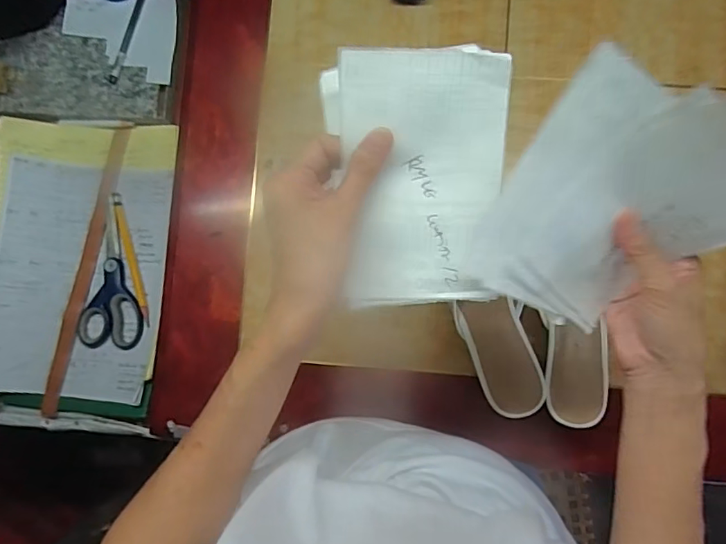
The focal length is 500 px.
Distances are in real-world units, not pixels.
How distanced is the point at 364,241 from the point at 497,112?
0.112 m

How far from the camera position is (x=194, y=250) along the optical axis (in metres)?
0.624

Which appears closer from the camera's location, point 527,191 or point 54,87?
point 527,191

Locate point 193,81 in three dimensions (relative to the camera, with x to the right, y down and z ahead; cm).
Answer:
(-21.3, -24.2, 64.6)

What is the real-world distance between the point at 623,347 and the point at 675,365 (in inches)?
1.43

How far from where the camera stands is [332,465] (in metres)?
0.407

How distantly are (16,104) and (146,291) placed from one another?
304 millimetres

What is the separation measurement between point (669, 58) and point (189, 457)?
2.137 feet

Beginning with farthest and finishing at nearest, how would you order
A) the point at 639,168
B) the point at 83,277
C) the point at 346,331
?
the point at 83,277
the point at 346,331
the point at 639,168

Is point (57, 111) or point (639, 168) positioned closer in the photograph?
point (639, 168)

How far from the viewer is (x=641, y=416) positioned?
318 mm

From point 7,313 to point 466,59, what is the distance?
62.9cm

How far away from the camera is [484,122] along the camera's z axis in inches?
11.74

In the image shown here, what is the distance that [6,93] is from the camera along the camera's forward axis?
0.676 m

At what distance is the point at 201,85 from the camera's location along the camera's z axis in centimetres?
64.1

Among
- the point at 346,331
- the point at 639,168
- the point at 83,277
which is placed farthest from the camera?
the point at 83,277

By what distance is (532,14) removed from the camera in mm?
612

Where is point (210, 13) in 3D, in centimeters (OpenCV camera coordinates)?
(-19.5, -33.3, 65.5)

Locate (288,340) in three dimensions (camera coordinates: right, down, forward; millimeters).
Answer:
(-41, 38, 283)

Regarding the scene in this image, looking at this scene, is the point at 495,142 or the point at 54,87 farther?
the point at 54,87

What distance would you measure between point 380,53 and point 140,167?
49.5 centimetres

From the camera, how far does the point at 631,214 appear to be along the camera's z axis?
1.041ft

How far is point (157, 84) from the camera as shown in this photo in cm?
66.6
